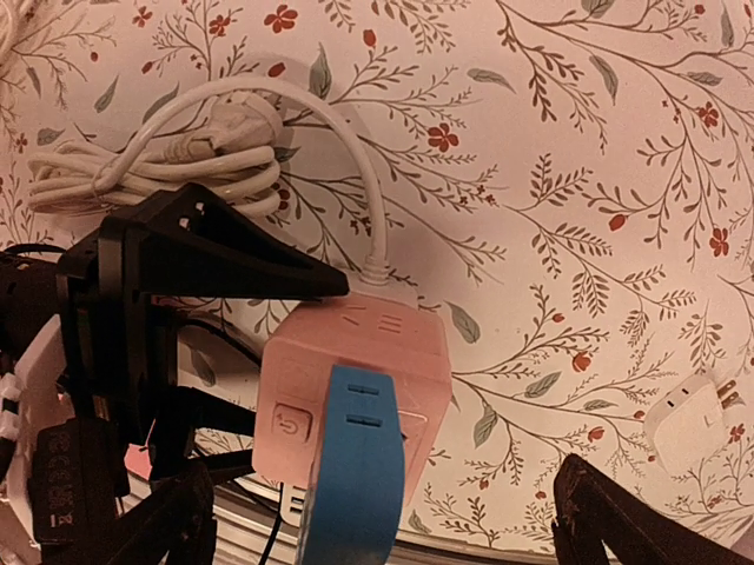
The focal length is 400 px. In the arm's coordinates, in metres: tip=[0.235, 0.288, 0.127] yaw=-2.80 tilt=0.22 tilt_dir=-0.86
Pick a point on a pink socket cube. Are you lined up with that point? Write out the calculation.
Pink socket cube: at (359, 330)
Spot straight below the gripper: (383, 487)
Gap right in the image ~ -0.011 m
Gap up in the image ~ 0.026 m
Image right, in the arm's axes = (cos(yaw), sin(yaw)) = (cos(-2.80), sin(-2.80)) = (-0.942, -0.335)
Image up, in the arm's axes = (-sin(yaw), cos(yaw)) = (0.335, -0.942)
Move = gap right * image right + gap up * image up = -0.011 * (-0.942, -0.335) + 0.026 * (0.335, -0.942) = (0.019, -0.021) m
Goal = tip + move = (0.235, 0.288) + (0.019, -0.021) = (0.254, 0.267) m
Distance to move = sqrt(0.019**2 + (-0.021)**2) = 0.028 m
Lined up (within 0.02 m)? 0.028 >= 0.02, so no
